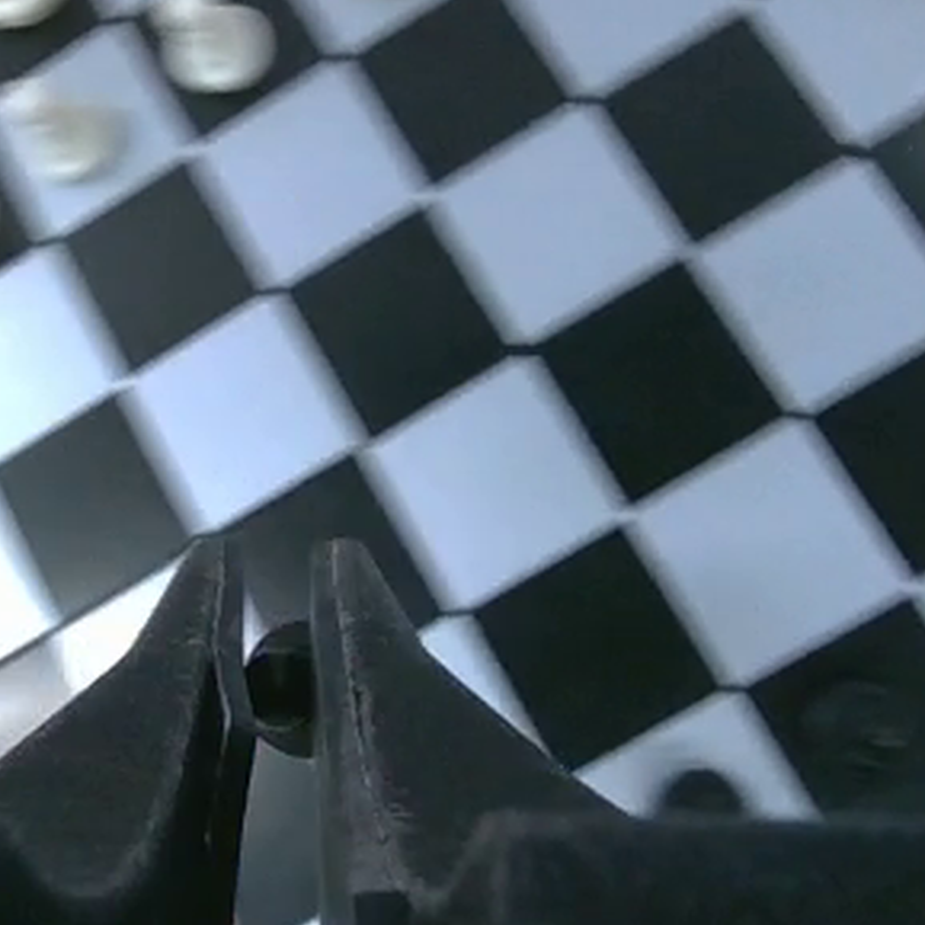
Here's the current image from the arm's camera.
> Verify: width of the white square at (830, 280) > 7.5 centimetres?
No
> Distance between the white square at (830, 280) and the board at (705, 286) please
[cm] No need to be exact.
It comes to 2 centimetres.
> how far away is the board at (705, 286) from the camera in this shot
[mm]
I'd estimate 229 millimetres.
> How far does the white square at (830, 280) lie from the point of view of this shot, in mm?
The white square at (830, 280) sits about 224 millimetres away.
